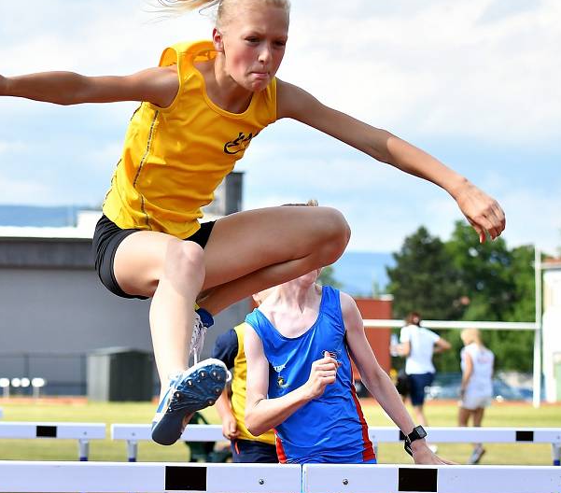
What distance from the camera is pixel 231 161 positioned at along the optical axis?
8.43m

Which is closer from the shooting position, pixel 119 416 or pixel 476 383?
pixel 476 383

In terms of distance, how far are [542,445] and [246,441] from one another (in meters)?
28.3

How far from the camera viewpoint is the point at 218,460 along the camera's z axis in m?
23.7

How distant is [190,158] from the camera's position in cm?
820

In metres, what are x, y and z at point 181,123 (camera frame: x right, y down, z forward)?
(-0.34, -0.42, 8.12)

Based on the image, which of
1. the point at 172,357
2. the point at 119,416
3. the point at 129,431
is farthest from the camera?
the point at 119,416

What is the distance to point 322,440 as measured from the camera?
9961 millimetres

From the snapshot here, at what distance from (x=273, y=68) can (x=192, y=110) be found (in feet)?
1.07

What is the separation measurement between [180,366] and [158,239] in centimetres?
62

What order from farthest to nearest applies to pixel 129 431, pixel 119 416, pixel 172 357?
1. pixel 119 416
2. pixel 129 431
3. pixel 172 357

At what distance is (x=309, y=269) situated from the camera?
8882mm

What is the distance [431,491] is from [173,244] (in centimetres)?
122

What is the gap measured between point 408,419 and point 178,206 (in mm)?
1768

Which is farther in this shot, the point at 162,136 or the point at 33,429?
the point at 33,429

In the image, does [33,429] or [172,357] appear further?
[33,429]

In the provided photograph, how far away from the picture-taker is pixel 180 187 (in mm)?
8362

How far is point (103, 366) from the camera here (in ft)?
244

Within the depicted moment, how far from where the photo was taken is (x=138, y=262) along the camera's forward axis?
8.14m

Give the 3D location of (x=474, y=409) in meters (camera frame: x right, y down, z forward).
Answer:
(2.64, 2.21, 32.07)

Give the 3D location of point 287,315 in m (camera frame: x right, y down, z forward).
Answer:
(0.03, 0.30, 10.41)

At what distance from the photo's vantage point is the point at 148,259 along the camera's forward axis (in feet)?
26.4

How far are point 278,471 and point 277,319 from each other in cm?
301
